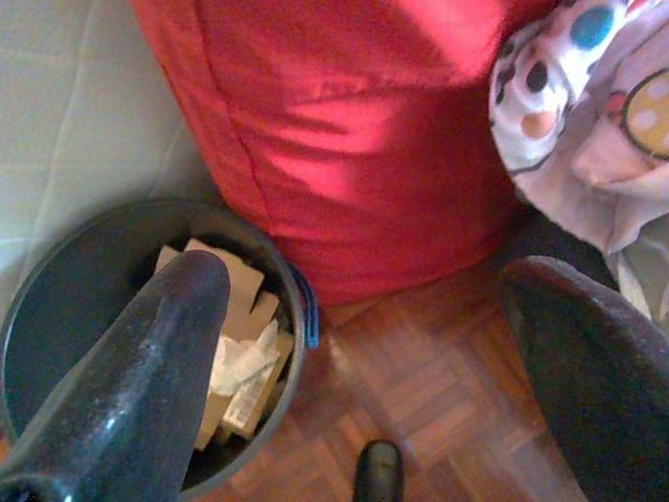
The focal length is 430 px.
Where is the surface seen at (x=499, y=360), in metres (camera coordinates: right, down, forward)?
(0.261, 0.171, 0.661)

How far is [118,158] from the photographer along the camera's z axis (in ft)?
1.40

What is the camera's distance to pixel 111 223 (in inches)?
18.60

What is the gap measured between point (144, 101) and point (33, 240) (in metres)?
0.21

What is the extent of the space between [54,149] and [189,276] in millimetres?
385

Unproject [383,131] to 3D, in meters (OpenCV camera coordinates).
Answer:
(0.041, -0.097, 0.342)

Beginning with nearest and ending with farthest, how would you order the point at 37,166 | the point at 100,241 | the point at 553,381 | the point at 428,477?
the point at 553,381 < the point at 37,166 < the point at 100,241 < the point at 428,477

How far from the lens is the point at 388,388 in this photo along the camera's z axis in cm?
65.1

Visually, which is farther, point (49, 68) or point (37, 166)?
point (37, 166)

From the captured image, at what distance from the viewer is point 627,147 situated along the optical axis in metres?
0.30

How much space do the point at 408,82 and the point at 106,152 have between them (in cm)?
30.1

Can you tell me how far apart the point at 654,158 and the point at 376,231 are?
0.887 ft

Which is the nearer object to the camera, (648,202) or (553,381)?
(553,381)

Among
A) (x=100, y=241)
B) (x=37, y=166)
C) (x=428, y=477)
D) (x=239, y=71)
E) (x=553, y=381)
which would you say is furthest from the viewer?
(x=428, y=477)

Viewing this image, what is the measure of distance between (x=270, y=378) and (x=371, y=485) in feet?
0.83

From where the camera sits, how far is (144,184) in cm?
47.6

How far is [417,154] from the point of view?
1.295ft

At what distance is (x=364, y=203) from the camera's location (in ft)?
1.42

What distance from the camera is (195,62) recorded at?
0.23 meters

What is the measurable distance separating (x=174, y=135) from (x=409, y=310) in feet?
1.43

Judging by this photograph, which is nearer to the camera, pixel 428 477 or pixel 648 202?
pixel 648 202

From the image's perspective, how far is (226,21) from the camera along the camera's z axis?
203 millimetres

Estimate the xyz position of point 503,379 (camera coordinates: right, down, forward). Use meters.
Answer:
(0.265, 0.198, 0.652)
